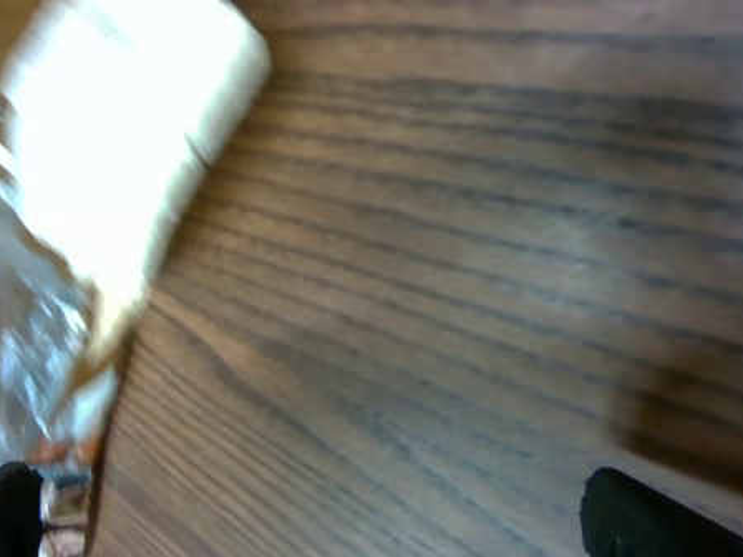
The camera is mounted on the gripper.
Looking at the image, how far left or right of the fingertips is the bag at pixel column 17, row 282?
left by 8.9 cm

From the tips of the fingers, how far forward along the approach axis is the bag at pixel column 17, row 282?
about 7.0 cm

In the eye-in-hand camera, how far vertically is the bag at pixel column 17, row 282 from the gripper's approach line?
up by 1.0 cm

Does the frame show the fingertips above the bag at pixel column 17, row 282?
no

